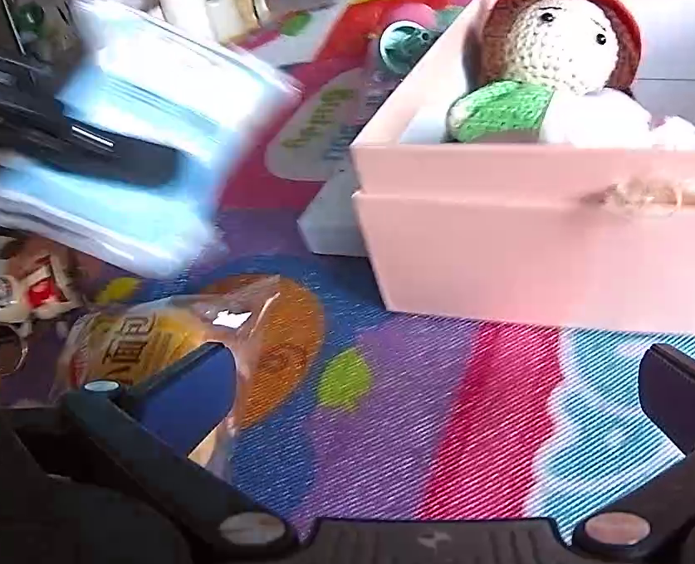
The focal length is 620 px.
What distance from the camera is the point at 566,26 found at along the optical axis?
0.772ft

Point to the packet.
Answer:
(193,103)

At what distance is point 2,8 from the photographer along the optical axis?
2566 millimetres

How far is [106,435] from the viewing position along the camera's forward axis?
3.06 inches

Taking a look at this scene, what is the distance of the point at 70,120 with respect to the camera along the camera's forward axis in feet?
0.55

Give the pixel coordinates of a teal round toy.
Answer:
(406,42)

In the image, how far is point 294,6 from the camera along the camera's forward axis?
3.569ft

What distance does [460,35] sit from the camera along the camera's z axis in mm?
246

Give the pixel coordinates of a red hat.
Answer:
(631, 34)

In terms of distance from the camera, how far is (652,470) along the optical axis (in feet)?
0.47

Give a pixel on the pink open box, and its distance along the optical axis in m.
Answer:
(675, 239), 0.143 m

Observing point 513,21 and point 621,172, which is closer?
point 621,172

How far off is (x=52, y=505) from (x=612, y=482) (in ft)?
0.44

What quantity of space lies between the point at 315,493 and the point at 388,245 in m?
0.08

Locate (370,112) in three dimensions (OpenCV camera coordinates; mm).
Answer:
(13, -98, 350)

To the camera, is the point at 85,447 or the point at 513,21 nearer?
the point at 85,447

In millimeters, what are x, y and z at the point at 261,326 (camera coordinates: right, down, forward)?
(-33, 17, 233)

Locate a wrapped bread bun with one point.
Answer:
(143, 338)

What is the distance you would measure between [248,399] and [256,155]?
18.0cm

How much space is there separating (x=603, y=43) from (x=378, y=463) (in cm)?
19.3

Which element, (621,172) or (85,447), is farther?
(621,172)

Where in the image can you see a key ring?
(19, 296)

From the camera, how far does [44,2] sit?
302.6cm
